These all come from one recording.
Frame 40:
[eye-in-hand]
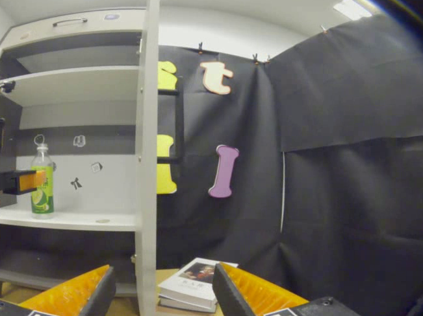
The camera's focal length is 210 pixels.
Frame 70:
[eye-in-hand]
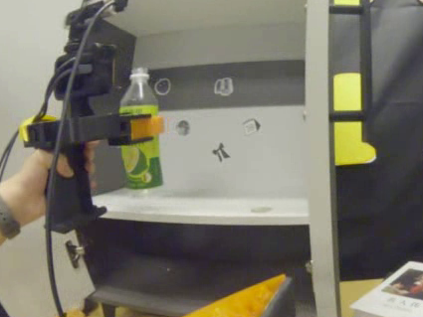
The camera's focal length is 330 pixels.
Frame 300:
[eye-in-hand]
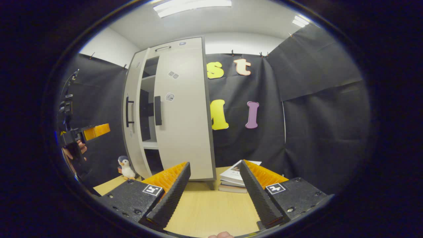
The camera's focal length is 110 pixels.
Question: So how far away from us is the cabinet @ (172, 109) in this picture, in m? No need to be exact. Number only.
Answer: 0.47

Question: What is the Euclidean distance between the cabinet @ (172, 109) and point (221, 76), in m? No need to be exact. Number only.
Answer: 0.74

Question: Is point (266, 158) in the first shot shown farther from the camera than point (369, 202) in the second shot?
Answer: yes

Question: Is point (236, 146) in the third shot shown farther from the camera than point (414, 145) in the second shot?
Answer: yes

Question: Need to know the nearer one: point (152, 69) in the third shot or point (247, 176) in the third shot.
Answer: point (247, 176) in the third shot

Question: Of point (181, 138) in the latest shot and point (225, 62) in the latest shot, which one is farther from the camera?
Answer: point (225, 62) in the latest shot

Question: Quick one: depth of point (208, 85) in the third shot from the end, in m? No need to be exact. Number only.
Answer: 1.09

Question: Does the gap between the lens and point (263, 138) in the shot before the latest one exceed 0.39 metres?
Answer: yes

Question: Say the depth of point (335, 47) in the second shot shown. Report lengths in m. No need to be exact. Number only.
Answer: 0.85

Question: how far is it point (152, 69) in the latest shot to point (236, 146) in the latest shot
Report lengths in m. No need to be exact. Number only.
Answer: 1.06

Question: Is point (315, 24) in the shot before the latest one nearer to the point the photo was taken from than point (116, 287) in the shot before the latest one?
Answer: yes

